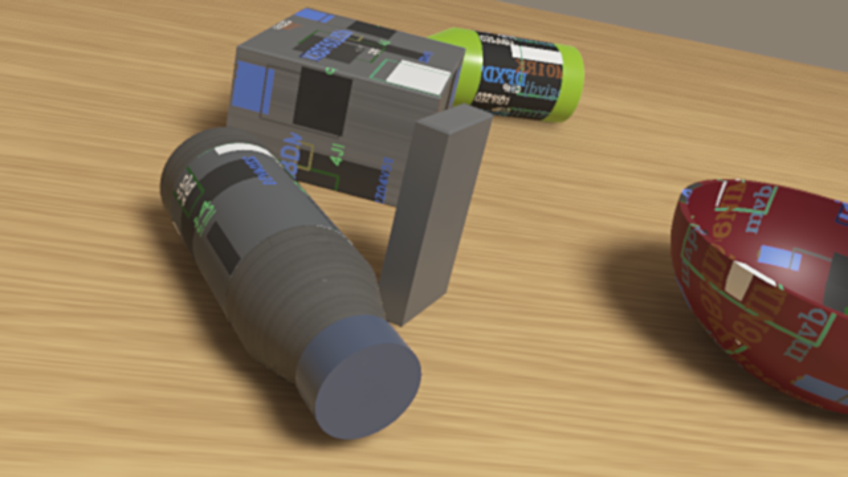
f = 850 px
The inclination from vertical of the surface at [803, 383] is 42°.
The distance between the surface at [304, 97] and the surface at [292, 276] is 15.3 cm.
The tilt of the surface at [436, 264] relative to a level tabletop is 90°.
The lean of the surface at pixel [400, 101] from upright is 0°.
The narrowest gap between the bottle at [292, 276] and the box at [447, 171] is 1.5 cm.
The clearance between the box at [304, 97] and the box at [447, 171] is 6.3 cm.
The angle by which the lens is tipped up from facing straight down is 65°.
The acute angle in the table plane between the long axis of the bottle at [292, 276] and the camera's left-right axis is 61°.
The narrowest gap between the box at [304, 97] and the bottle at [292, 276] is 5.4 cm.
